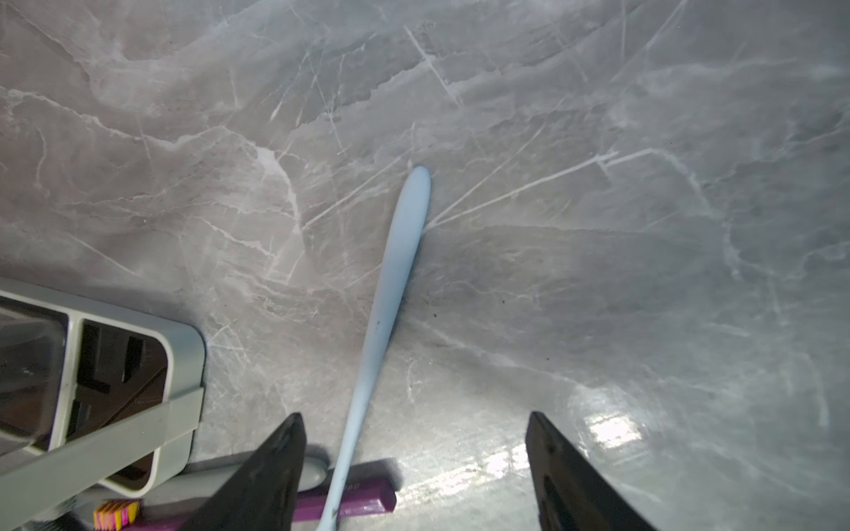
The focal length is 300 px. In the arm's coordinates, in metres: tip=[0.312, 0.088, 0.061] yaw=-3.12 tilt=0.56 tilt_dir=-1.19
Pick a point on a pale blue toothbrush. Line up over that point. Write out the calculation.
Pale blue toothbrush: at (392, 298)
Where the gripper would land: (439, 377)
Error right in the image ~ -0.025 m
Error up in the image ~ 0.036 m
Image right, in the arm's axes = (cos(yaw), sin(yaw)) = (cos(-3.12), sin(-3.12)) = (-1.000, -0.022)
Image up, in the arm's axes = (-sin(yaw), cos(yaw)) = (0.022, -1.000)
Move = error right * image right + error up * image up = -0.025 * (-1.000, -0.022) + 0.036 * (0.022, -1.000) = (0.026, -0.035) m
New position = tip + move = (0.312, 0.088) + (0.026, -0.035) = (0.338, 0.053) m
Length of the move = sqrt(0.026**2 + (-0.035)**2) = 0.044 m
Lined up already (within 0.02 m)? 0.044 >= 0.02, so no
